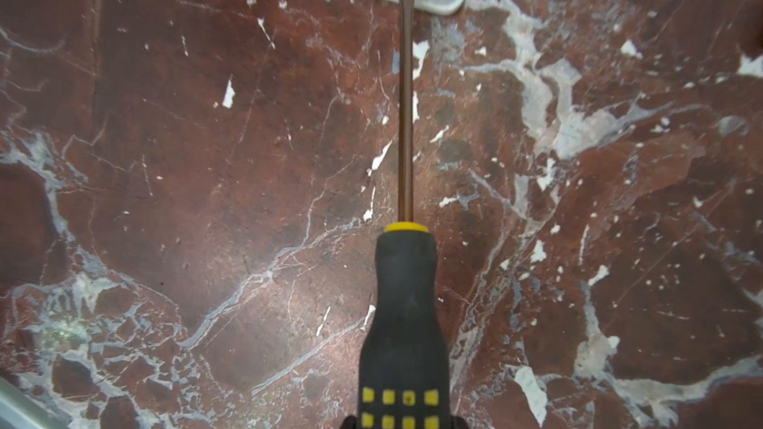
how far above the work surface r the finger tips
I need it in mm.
53 millimetres
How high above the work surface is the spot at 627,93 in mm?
0 millimetres
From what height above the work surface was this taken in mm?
143 millimetres
